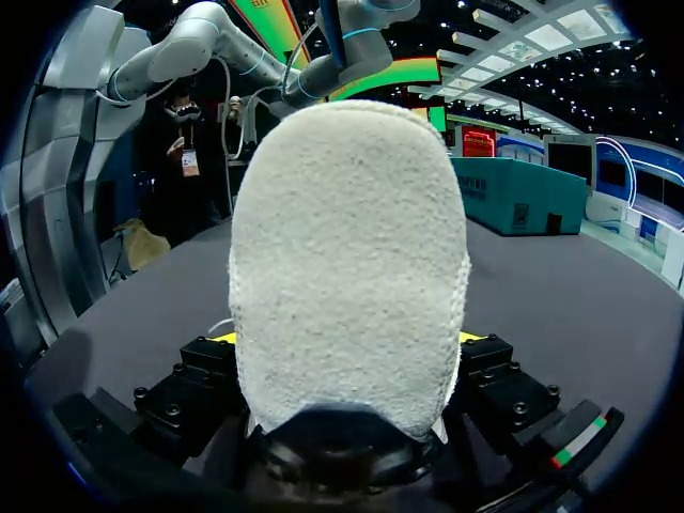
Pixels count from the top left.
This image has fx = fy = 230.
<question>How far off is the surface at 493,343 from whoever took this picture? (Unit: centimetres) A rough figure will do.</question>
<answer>About 7 cm.</answer>
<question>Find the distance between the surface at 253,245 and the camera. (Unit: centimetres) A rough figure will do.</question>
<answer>That's 5 cm.</answer>
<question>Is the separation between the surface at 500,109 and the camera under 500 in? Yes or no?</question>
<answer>yes</answer>
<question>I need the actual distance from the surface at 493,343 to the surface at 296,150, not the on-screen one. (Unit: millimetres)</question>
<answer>Estimated: 96 mm.</answer>
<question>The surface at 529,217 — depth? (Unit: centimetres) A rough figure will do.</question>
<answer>The surface at 529,217 sits about 32 cm away.</answer>
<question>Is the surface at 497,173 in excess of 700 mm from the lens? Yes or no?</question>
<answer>no</answer>
